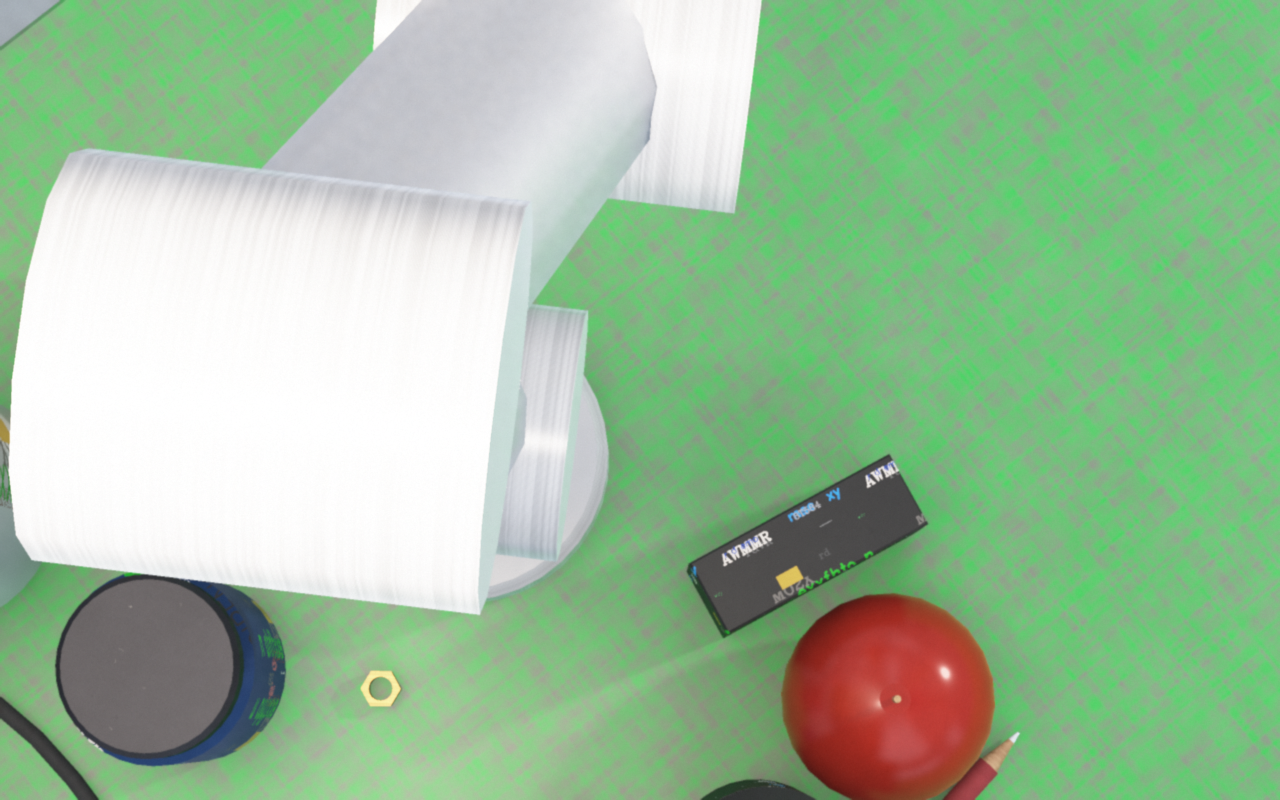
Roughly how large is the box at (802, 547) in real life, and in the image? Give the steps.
Real span ≈ 8.2 cm
Opposite edges: (703, 602), (908, 489)
Apparent span = √((908 - 703)² + (602 - 489)²) = 234 px
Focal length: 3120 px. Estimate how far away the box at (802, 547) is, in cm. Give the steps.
Depth = focal length × real span / apparent span = 3120 × 8.2 / 234 = 109.3 cm
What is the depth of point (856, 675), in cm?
109.1
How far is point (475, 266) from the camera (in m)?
0.574
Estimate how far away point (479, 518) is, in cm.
57.0
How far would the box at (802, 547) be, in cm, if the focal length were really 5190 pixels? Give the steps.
Depth = focal length × real span / apparent span = 5190 × 8.2 / 234 = 181.9 cm
